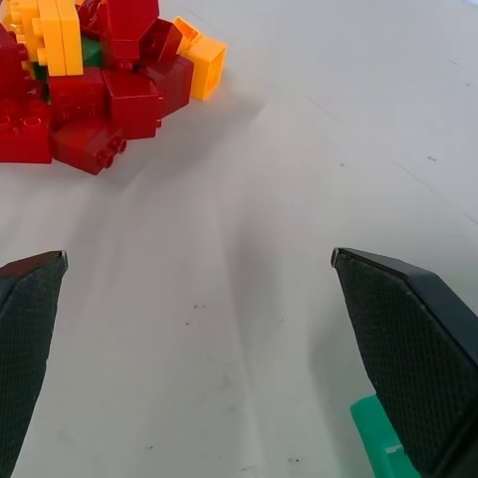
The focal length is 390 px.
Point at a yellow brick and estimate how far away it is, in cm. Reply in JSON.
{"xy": [205, 52], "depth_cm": 24.4}
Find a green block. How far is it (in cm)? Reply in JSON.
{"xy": [93, 59], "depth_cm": 21.5}
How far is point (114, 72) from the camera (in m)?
0.215
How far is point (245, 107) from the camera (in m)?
0.270
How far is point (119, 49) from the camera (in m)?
0.208
